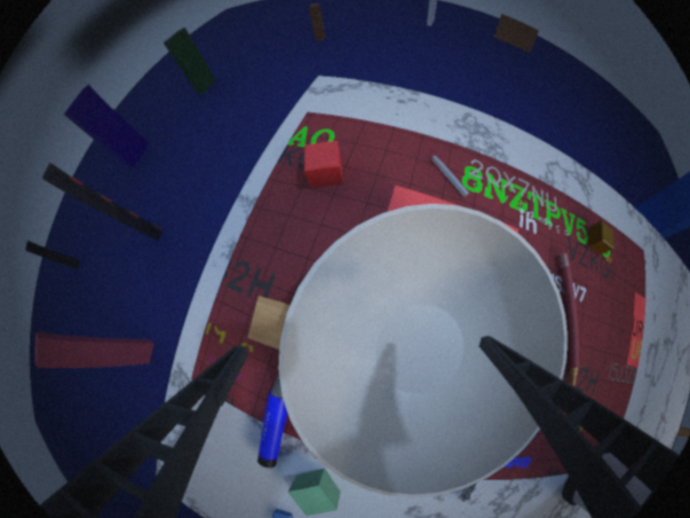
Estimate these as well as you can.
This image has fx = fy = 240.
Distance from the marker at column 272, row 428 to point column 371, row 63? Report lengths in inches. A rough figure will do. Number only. 82
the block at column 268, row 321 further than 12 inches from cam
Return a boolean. false
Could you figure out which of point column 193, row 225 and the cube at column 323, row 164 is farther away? point column 193, row 225
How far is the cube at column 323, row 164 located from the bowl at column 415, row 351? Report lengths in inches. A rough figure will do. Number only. 7
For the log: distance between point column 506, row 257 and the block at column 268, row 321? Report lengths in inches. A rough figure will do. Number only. 7
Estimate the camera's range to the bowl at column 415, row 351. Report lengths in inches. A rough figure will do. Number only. 7
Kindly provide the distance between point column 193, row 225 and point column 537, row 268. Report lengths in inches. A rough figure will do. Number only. 57
